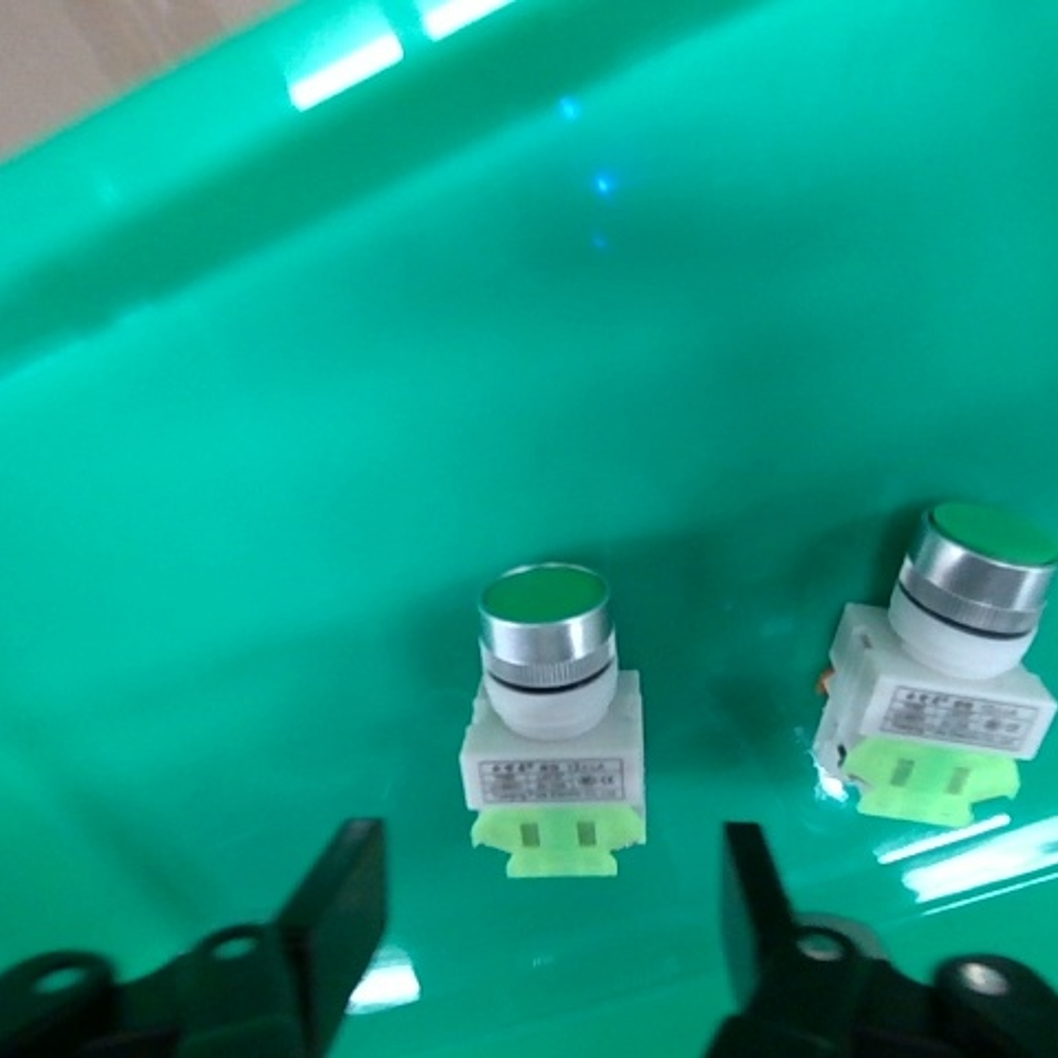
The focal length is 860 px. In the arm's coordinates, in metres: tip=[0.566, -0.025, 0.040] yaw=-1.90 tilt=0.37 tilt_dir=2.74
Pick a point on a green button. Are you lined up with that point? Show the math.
Green button: pixel (999, 534)
Going straight down, the gripper lands at: (558, 804)
Offset right in the picture ≈ 0.088 m
Offset up in the picture ≈ 0.054 m
Picture right, in the arm's axes = (cos(yaw), sin(yaw)) = (cos(-1.90), sin(-1.90)) = (-0.323, -0.946)
Picture up, in the arm's axes = (-sin(yaw), cos(yaw)) = (0.946, -0.323)
Move = offset right · picture right + offset up · picture up = 0.088 · (-0.323, -0.946) + 0.054 · (0.946, -0.323) = (0.023, -0.101) m
Target = tip + move = (0.566, -0.025) + (0.023, -0.101) = (0.589, -0.126) m
Distance to move = √(0.023² + (-0.101)²) = 0.104 m
Lined up (within 0.02 m)? 0.104 ≥ 0.02, so no
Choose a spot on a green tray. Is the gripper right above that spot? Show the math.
Green tray: pixel (679, 292)
Going straight down, the gripper lands at: (558, 804)
Offset right in the picture ≈ 0.026 m
Offset up in the picture ≈ 0.099 m
Picture right, in the arm's axes = (cos(yaw), sin(yaw)) = (cos(-1.90), sin(-1.90)) = (-0.323, -0.946)
Picture up, in the arm's axes = (-sin(yaw), cos(yaw)) = (0.946, -0.323)
Move = offset right · picture right + offset up · picture up = 0.026 · (-0.323, -0.946) + 0.099 · (0.946, -0.323) = (0.085, -0.057) m
Target = tip + move = (0.566, -0.025) + (0.085, -0.057) = (0.651, -0.082) m
Distance to move = √(0.085² + (-0.057)²) = 0.102 m
Lined up (within 0.02 m)? 0.102 ≥ 0.02, so no
